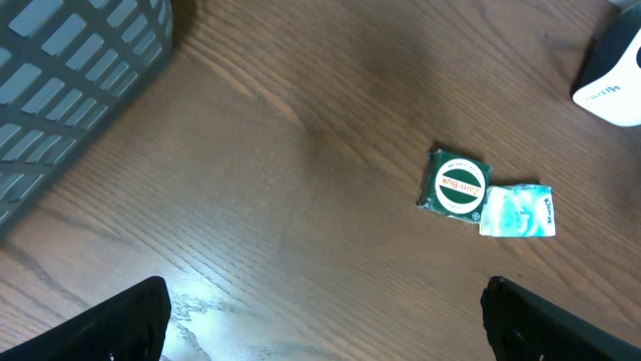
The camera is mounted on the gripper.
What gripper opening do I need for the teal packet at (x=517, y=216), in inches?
About 2.1 in.
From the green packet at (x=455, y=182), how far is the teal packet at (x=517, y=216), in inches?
About 2.9 in.
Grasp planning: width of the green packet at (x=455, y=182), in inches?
About 2.5 in.
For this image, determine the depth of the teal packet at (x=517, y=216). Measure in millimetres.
About 332 mm.
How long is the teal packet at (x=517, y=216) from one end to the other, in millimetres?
About 76 mm.
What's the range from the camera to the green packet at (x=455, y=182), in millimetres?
About 331 mm.
